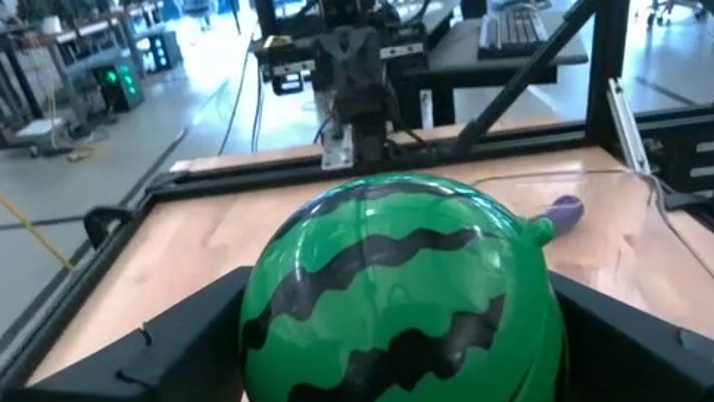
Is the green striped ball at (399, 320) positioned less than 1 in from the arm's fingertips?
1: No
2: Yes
1
